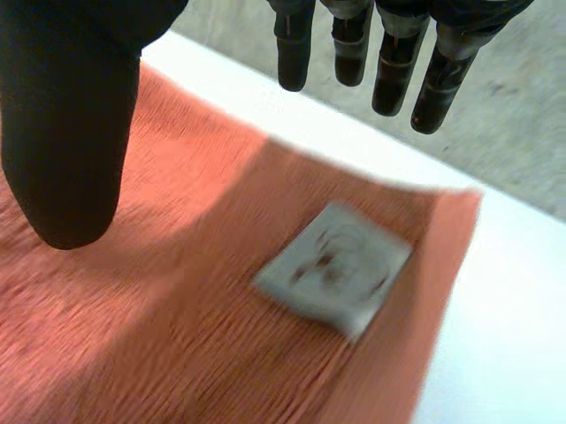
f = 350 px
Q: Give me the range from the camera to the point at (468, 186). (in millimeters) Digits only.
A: 439
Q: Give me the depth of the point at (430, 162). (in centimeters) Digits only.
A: 46.1
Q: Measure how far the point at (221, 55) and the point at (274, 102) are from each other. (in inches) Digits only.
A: 6.3
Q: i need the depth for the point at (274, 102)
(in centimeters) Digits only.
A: 45.2
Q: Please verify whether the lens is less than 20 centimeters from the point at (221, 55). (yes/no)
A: no
